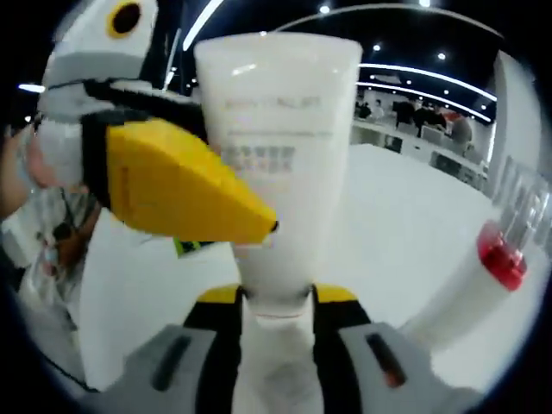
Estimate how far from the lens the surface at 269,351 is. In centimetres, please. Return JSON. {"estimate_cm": 11.5}
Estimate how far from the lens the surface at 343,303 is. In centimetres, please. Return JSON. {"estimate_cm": 8.1}
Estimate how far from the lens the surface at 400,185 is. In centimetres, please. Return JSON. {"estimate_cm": 44.0}
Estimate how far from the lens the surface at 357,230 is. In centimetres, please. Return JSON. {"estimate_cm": 26.2}
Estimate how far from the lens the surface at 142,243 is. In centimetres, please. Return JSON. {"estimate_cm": 21.3}
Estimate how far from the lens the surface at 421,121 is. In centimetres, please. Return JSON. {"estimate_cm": 211.4}
